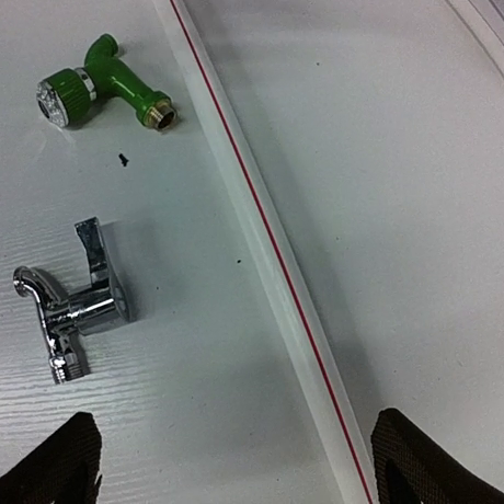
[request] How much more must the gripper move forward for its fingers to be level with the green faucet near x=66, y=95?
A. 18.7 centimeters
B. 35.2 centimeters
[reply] A.
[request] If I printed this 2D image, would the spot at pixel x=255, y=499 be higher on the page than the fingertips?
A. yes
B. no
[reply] B.
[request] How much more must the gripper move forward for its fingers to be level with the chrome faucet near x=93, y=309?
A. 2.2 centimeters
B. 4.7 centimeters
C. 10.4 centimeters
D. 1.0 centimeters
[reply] C.
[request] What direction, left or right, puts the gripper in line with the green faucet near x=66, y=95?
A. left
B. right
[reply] A.
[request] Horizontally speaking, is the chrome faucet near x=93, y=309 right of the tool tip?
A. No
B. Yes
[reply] A.
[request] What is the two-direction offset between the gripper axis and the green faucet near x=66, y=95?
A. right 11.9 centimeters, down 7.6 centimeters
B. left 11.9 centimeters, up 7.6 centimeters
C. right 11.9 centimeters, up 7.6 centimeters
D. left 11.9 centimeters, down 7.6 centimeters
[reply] B.
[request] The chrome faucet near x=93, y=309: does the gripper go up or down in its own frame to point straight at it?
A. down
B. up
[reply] A.
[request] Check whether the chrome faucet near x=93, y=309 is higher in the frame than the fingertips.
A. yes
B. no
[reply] A.
